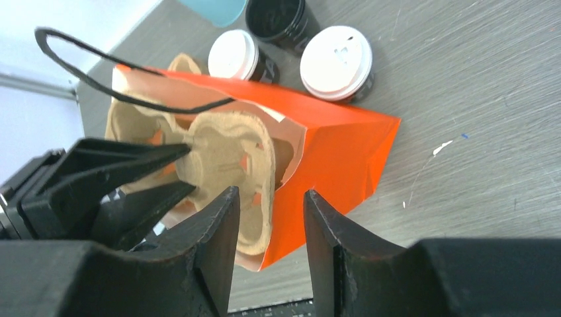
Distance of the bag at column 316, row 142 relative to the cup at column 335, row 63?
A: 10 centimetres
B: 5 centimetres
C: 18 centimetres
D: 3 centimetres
C: 18 centimetres
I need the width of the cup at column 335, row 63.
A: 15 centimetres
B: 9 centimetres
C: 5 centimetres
B: 9 centimetres
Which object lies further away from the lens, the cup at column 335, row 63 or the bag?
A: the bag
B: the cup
B: the cup
